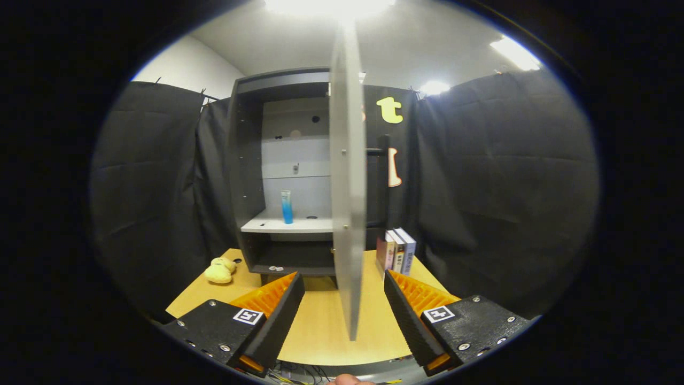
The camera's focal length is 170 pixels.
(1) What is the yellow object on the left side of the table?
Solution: A yellow plush toy
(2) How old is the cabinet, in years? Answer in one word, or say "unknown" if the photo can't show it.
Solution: Unknown
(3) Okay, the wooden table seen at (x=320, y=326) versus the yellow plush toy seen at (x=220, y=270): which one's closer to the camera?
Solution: wooden table
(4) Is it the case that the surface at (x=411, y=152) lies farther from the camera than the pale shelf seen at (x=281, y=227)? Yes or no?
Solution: yes
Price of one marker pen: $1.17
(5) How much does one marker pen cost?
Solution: One marker pen costs $1.17.
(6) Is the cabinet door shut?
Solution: No, it's open.
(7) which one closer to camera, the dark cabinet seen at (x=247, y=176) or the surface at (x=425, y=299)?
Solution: surface at (x=425, y=299)
